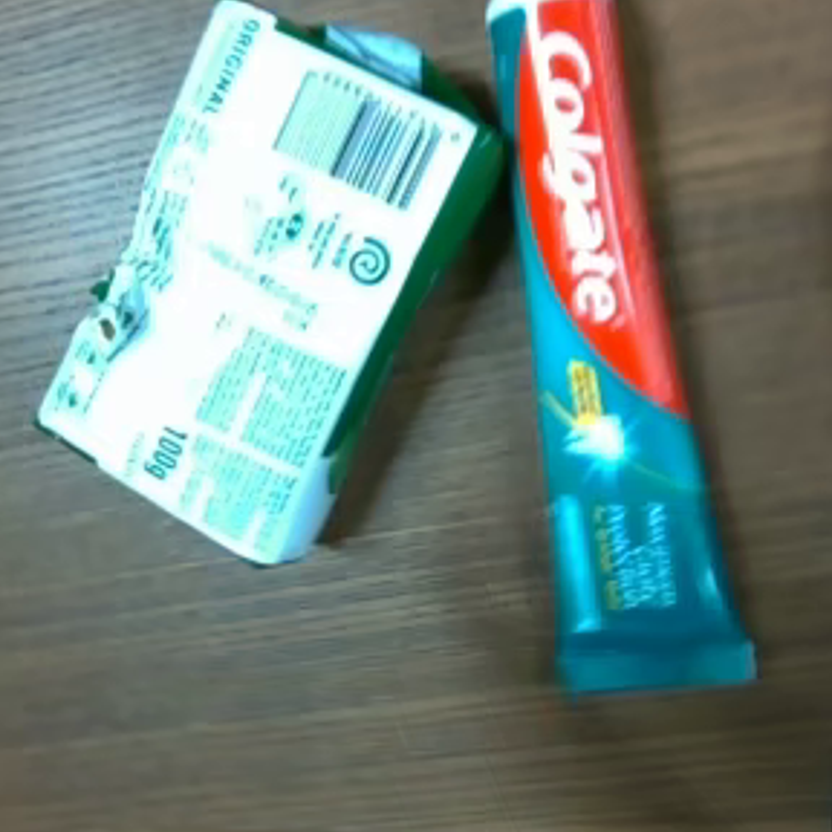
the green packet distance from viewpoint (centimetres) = 16
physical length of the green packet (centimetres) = 9
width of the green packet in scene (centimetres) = 5
